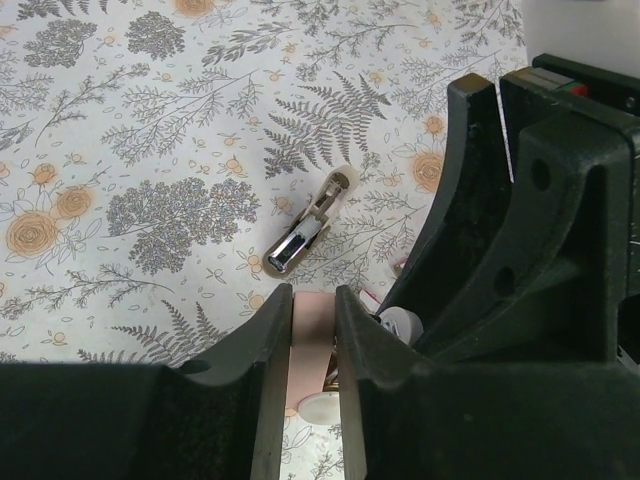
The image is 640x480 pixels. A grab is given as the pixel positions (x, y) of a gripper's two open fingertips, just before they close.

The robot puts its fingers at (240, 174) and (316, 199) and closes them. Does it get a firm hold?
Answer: No

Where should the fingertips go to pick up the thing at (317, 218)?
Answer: [[306, 174], [359, 221]]

